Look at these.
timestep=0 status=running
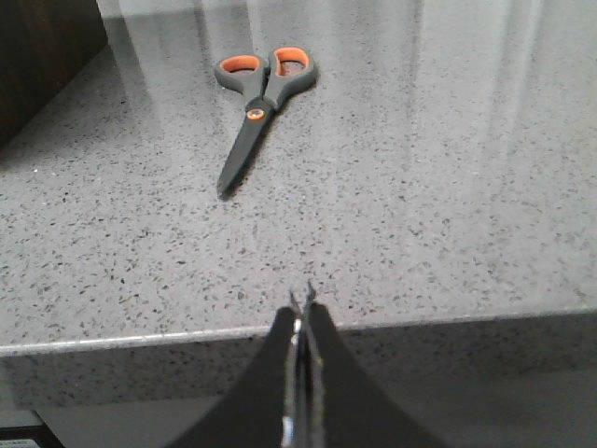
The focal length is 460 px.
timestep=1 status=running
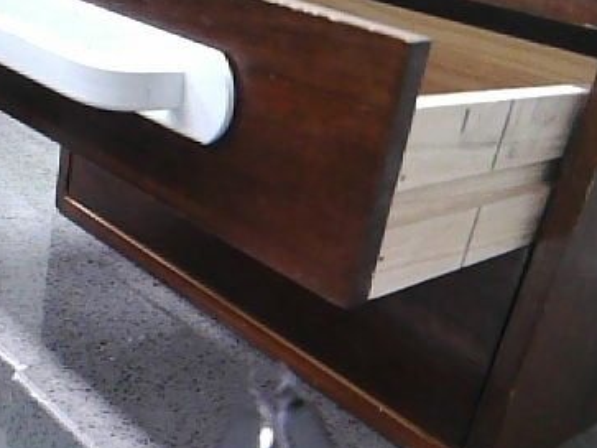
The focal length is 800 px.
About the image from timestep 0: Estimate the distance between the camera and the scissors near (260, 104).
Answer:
It's roughly 0.301 metres from the lens.
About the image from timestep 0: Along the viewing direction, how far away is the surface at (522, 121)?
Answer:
About 0.274 metres from the camera.
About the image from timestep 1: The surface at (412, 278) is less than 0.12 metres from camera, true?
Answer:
No.
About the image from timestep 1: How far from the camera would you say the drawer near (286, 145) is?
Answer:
It's 0.239 metres away.
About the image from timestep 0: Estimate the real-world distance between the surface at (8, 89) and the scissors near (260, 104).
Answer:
Roughly 0.163 metres.
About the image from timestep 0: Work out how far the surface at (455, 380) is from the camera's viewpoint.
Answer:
0.180 metres or so.
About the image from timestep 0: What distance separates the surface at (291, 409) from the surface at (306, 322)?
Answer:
About 0.031 metres, straight-line.
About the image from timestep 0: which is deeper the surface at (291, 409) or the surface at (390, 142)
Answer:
The surface at (390, 142).
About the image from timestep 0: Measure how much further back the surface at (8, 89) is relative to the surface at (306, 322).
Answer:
0.198 metres behind.
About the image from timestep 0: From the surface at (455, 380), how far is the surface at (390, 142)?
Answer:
0.138 metres
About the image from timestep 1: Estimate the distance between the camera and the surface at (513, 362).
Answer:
About 0.320 metres.
